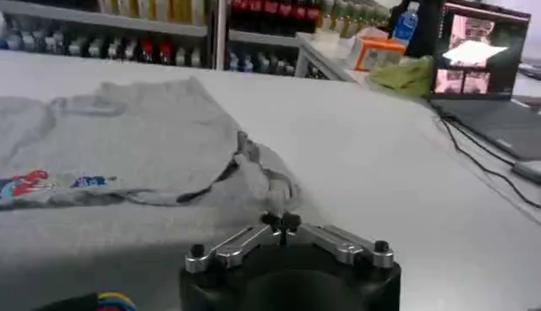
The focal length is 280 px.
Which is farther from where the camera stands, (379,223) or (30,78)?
(30,78)

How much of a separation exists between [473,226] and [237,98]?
0.427 meters

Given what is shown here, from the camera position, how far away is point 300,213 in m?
0.319

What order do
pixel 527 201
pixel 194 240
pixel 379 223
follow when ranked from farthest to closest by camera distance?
pixel 527 201 → pixel 379 223 → pixel 194 240

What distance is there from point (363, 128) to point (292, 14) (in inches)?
40.08

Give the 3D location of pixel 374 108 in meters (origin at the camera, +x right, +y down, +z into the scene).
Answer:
(0.225, -0.117, 0.629)

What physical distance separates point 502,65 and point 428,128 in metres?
0.421

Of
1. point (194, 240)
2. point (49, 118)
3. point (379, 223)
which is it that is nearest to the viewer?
point (194, 240)

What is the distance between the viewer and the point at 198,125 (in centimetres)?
42.7

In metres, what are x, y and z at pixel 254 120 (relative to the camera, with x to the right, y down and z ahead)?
(-0.034, -0.069, 0.481)

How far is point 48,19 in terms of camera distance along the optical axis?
4.182 feet

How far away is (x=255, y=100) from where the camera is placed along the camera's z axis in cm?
54.9

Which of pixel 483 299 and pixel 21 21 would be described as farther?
pixel 21 21

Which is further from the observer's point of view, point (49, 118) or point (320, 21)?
point (320, 21)

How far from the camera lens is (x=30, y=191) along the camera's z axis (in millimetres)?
269

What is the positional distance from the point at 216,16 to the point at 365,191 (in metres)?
1.057

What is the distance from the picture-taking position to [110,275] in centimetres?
22.0

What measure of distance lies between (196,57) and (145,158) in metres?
1.174

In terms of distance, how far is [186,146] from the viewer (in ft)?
1.240

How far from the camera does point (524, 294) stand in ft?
0.921

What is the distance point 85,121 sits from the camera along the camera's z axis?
39.1 centimetres

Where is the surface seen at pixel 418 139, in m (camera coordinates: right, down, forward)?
(0.280, -0.042, 0.539)

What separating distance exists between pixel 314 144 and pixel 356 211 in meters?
0.145
